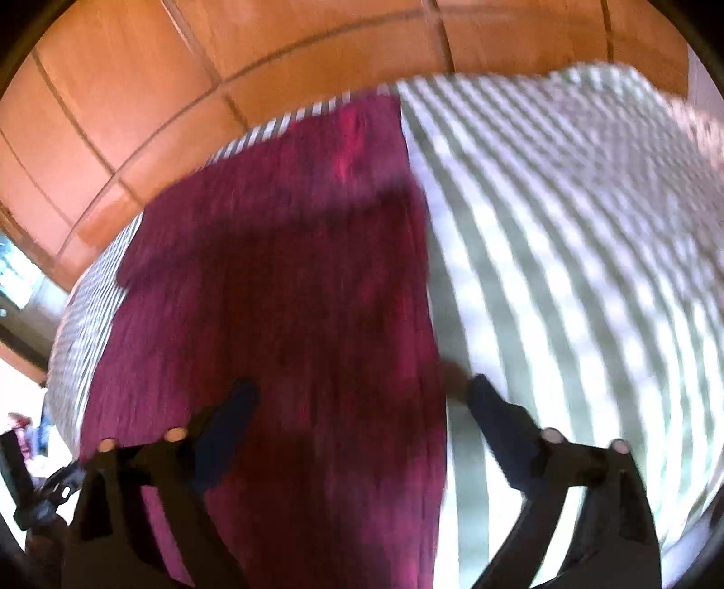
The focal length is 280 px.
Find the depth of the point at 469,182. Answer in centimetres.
18.3 centimetres.

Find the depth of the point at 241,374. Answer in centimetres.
15.1 centimetres.

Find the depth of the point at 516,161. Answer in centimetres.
18.7 centimetres.

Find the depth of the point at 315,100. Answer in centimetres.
39.4 centimetres.

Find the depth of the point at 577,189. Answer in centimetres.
15.6 centimetres.

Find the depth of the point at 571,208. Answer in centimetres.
14.9 centimetres.

